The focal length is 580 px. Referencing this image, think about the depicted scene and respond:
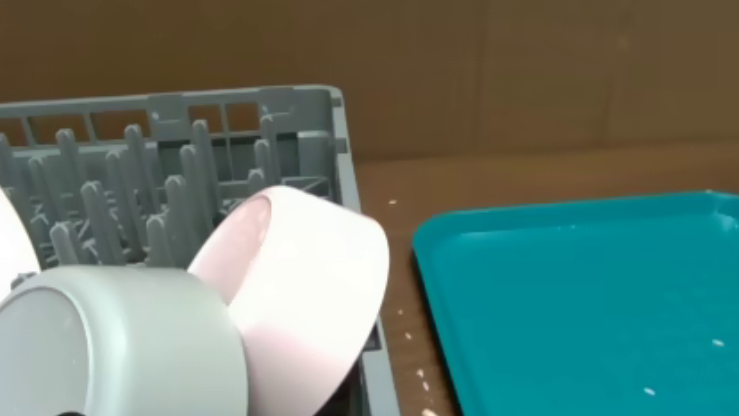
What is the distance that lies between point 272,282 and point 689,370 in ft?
0.834

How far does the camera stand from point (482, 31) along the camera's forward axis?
0.571 m

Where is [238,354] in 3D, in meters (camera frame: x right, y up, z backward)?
(-0.046, -0.051, -0.200)

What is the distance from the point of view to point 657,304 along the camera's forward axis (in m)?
0.383

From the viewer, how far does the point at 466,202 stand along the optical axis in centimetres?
52.9

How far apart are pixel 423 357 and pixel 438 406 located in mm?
39

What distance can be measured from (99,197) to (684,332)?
0.403 m

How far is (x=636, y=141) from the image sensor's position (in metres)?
0.641

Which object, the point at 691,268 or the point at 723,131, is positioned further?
the point at 723,131

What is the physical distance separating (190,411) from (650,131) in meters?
0.605

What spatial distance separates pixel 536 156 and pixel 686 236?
0.632 feet

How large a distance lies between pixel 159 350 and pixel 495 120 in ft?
1.632

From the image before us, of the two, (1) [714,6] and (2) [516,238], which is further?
(1) [714,6]

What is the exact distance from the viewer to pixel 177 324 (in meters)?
0.193

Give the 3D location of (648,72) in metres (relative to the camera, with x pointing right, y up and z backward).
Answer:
(0.291, 0.141, -0.606)

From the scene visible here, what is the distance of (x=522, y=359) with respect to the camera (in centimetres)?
34.1

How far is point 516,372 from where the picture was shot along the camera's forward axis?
33.2 centimetres

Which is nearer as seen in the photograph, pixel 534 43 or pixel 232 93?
pixel 232 93

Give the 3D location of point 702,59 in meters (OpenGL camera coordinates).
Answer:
(0.347, 0.154, -0.606)

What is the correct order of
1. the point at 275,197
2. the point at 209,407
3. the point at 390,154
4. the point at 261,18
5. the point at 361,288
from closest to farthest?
the point at 209,407
the point at 361,288
the point at 275,197
the point at 261,18
the point at 390,154

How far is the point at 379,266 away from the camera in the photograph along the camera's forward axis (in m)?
0.243

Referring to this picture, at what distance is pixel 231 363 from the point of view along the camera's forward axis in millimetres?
196

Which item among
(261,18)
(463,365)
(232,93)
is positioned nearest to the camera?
(463,365)
